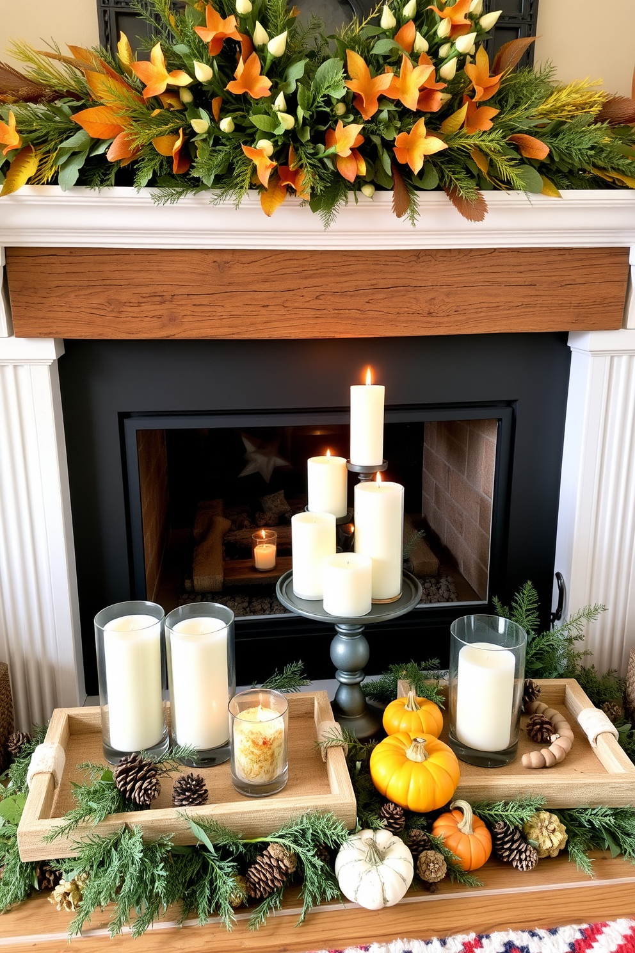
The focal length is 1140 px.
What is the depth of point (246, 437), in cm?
196.5
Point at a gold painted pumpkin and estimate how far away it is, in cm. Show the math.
Location: (415, 771)
Edges: (370, 755), (456, 786)
Apparent span = sqrt((456 - 370)**2 + (786 - 755)**2) = 91 px
Actual span ~ 12.2 cm
Depth = focal length * actual span / apparent span = 1140 * 12.2 / 91 = 152.8 cm
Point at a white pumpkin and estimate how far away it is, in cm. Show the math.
Location: (374, 868)
Edges: (358, 832), (390, 905)
Apparent span = sqrt((390 - 358)**2 + (905 - 832)**2) = 80 px
Actual span ~ 10.1 cm
Depth = focal length * actual span / apparent span = 1140 * 10.1 / 80 = 143.9 cm
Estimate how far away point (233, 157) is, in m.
1.551
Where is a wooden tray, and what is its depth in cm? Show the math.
Location: (224, 798)
Edges: (27, 800), (347, 772)
Apparent span = sqrt((347 - 27)**2 + (800 - 772)**2) = 321 px
Actual span ~ 42.4 cm
Depth = focal length * actual span / apparent span = 1140 * 42.4 / 321 = 150.6 cm
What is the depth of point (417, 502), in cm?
210.0
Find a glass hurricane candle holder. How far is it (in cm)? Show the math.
Location: (130, 679)
Edges: (128, 601), (134, 750)
Apparent span = sqrt((134 - 128)**2 + (750 - 601)**2) = 149 px
Actual span ~ 20.4 cm
Depth = focal length * actual span / apparent span = 1140 * 20.4 / 149 = 156.1 cm
